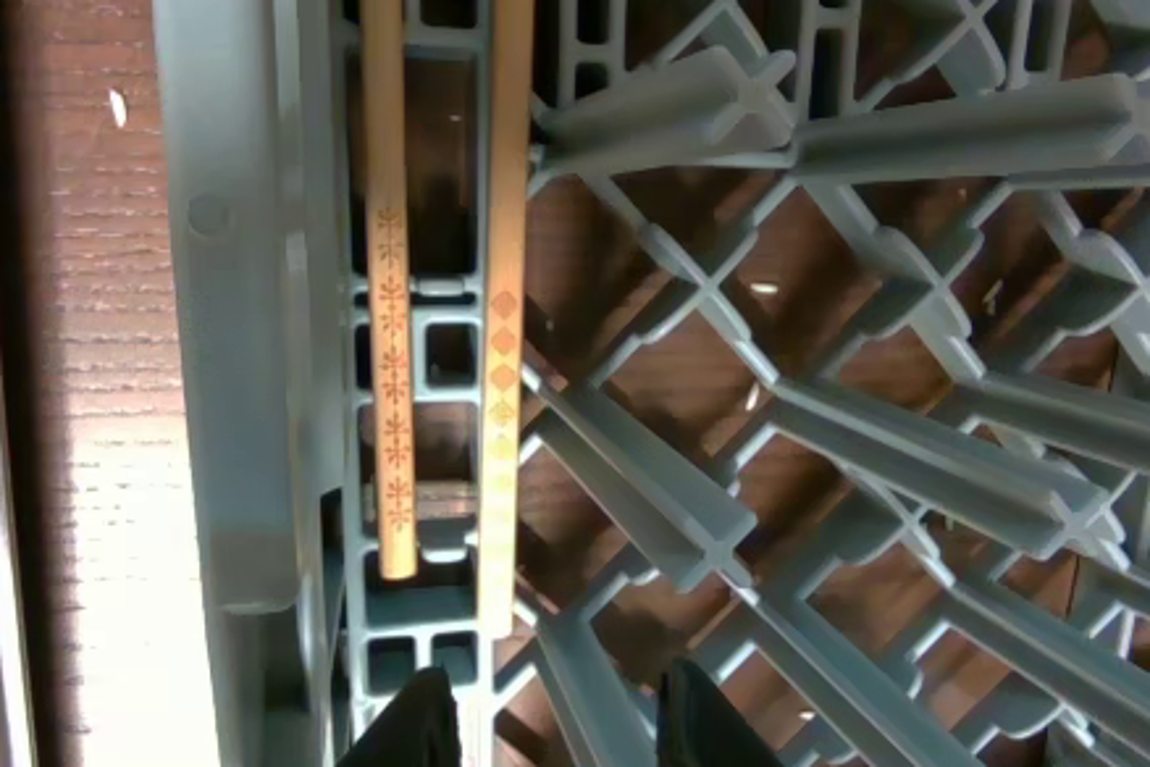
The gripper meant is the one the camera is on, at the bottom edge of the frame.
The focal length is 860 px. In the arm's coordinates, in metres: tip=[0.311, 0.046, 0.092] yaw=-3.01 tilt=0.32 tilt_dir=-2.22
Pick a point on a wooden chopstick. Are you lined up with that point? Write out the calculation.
Wooden chopstick: pixel (392, 256)
Where the gripper would land: (440, 501)
Offset right in the image ≈ -0.009 m
Offset up in the image ≈ 0.052 m
Image right, in the arm's axes = (cos(yaw), sin(yaw)) = (cos(-3.01), sin(-3.01)) = (-0.991, -0.131)
Image up, in the arm's axes = (-sin(yaw), cos(yaw)) = (0.131, -0.991)
Move = offset right × image right + offset up × image up = -0.009 × (-0.991, -0.131) + 0.052 × (0.131, -0.991) = (0.016, -0.050) m
New position = tip + move = (0.311, 0.046) + (0.016, -0.050) = (0.327, -0.004) m
Distance to move = √(0.016² + (-0.050)²) = 0.052 m
Lined up (within 0.02 m)? 0.052 ≥ 0.02, so no
